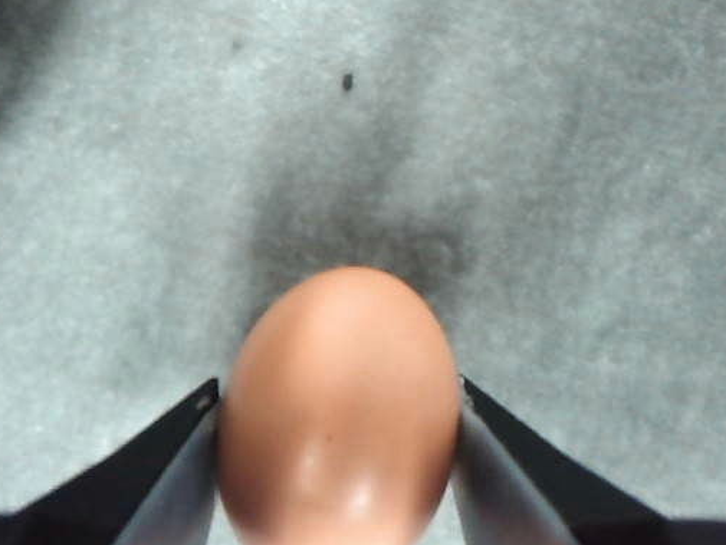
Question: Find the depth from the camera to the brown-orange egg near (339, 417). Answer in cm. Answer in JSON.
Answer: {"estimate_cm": 9.7}

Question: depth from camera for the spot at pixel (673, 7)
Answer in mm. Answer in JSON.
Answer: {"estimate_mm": 137}

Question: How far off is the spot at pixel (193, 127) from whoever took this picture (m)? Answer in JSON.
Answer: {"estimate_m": 0.140}

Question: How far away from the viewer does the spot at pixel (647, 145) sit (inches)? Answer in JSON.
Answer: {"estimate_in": 5.5}

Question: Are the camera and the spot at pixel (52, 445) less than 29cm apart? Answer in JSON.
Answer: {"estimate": true}

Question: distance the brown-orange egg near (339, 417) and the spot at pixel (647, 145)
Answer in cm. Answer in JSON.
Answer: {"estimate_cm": 9.0}

